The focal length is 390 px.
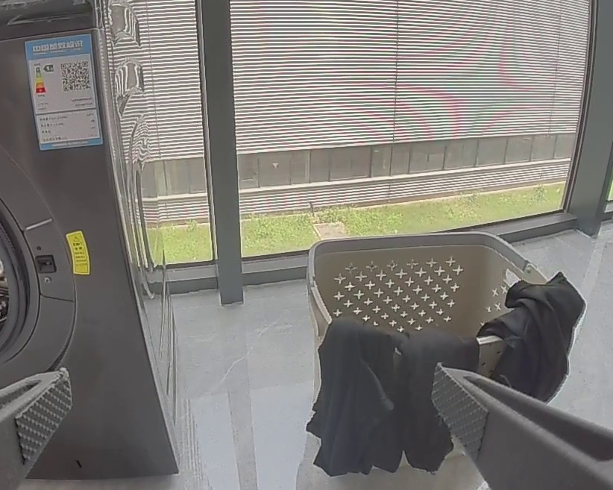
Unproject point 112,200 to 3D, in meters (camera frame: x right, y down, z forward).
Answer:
(-0.200, -0.043, 0.369)

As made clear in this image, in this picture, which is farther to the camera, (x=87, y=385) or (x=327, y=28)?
(x=327, y=28)

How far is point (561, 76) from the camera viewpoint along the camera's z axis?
126.2 centimetres

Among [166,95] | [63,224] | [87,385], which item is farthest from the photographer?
[166,95]

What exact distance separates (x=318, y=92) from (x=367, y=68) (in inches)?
6.40

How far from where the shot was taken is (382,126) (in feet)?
3.745

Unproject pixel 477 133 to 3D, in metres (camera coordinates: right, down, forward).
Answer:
(0.595, -0.361, 1.260)

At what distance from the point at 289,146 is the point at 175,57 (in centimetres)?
40.6

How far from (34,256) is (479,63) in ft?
4.282

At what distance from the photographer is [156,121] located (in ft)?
2.973

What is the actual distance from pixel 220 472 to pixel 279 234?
720 mm

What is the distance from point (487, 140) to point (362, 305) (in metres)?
0.876

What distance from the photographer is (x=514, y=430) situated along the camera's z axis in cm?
7.6

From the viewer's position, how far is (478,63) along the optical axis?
3.724ft

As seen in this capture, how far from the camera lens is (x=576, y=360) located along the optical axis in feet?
2.927

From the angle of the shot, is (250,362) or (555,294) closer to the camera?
(555,294)

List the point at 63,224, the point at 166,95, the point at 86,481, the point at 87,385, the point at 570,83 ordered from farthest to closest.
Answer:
the point at 570,83
the point at 166,95
the point at 86,481
the point at 87,385
the point at 63,224

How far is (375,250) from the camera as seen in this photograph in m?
0.724

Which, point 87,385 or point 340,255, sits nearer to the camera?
point 87,385

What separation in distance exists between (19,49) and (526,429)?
425 millimetres

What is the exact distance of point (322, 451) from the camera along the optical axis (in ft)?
1.780

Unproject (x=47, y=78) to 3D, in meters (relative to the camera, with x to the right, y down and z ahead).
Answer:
(-0.242, -0.152, 0.291)

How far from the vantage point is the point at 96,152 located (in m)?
0.340
